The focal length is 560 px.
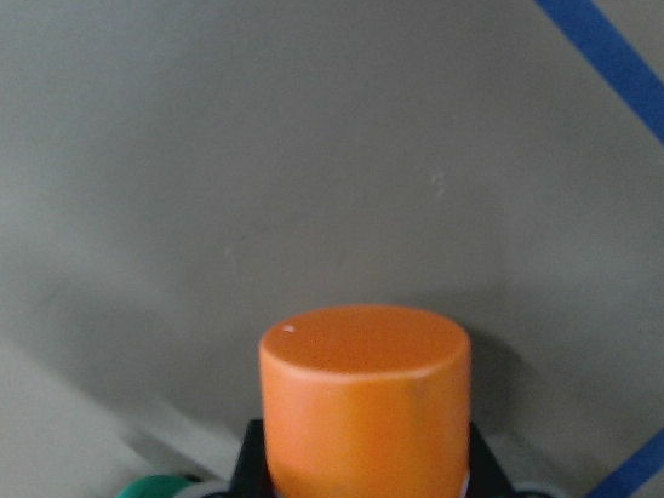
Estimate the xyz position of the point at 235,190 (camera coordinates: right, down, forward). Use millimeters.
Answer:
(-26, -16, 149)

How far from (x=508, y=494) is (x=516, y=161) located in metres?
0.082

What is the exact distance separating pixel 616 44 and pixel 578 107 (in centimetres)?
1.8

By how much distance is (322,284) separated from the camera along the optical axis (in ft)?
0.508

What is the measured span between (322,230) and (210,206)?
0.031 meters

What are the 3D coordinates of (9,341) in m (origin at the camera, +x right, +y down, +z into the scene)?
(-0.091, 0.026, 0.156)

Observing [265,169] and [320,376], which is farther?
[265,169]

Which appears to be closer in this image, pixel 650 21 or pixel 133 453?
pixel 650 21

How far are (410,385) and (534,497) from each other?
0.033 m

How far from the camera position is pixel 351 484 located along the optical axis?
116mm

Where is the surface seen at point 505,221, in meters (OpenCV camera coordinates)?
(0.047, -0.008, 0.152)

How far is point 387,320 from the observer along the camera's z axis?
0.473ft

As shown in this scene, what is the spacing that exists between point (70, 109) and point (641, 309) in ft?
0.538

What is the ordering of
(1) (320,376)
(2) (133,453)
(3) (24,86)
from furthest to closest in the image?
(2) (133,453)
(3) (24,86)
(1) (320,376)

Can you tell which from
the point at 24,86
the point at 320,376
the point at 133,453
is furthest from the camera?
the point at 133,453

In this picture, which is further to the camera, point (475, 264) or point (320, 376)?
point (475, 264)

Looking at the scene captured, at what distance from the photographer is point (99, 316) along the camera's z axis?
0.510ft

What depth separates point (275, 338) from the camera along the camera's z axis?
13.4cm

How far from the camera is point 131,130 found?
0.145m

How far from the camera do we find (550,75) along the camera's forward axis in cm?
14.5

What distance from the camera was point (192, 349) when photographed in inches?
6.21

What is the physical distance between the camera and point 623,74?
0.476 ft

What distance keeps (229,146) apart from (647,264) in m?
0.119
